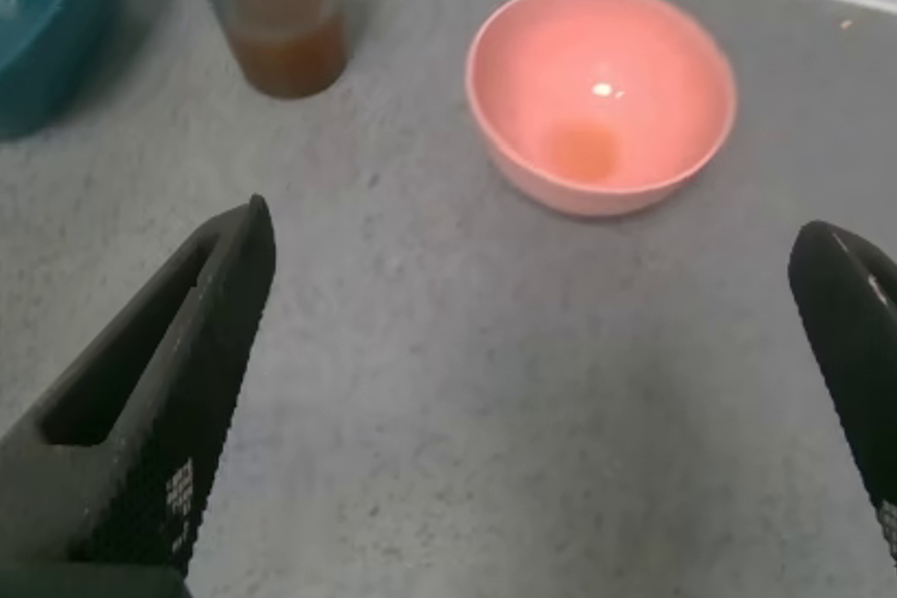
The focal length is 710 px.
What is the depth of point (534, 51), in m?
0.437
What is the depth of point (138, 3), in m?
0.496
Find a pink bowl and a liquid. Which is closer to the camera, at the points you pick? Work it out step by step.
Pink bowl: pixel (600, 77), depth: about 45.5 cm
Liquid: pixel (289, 29), depth: about 40.6 cm
Compare the depths: 40.6 < 45.5
Closer: liquid
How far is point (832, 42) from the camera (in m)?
0.509
